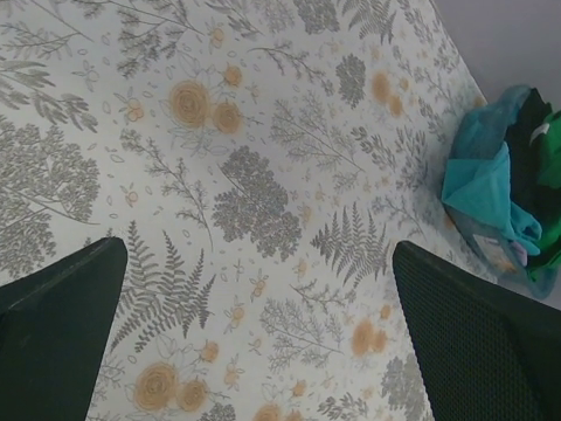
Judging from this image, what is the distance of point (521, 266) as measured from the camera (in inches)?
28.73

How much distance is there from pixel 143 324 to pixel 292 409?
22.0 cm

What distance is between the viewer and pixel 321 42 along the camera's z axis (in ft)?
1.627

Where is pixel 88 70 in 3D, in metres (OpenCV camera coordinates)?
(-0.139, -0.101, 0.321)

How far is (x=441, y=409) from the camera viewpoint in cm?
11.5

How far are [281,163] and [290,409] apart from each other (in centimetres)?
26.4

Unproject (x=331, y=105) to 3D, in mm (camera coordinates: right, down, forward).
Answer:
(57, -117, 512)

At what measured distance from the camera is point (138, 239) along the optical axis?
35.8 cm

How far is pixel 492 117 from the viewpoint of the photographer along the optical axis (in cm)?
68.4

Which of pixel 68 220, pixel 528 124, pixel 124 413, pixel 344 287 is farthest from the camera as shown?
pixel 528 124

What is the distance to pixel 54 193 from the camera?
311mm

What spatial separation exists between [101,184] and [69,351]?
245 mm

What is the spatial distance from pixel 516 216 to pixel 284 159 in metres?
0.375

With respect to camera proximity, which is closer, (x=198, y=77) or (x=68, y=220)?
(x=68, y=220)

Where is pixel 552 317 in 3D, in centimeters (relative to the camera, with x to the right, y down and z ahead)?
(5.1, 2.0, 8.9)

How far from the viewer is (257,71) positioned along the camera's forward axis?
0.433m

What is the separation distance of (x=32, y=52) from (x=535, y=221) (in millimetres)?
651

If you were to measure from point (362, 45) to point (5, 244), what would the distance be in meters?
0.438

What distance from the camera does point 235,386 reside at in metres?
0.440

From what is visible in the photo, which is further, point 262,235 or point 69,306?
point 262,235

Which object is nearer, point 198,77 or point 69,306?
point 69,306

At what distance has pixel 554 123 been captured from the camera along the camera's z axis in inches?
26.93

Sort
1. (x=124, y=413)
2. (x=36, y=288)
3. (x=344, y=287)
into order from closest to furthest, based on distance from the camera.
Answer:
1. (x=36, y=288)
2. (x=124, y=413)
3. (x=344, y=287)
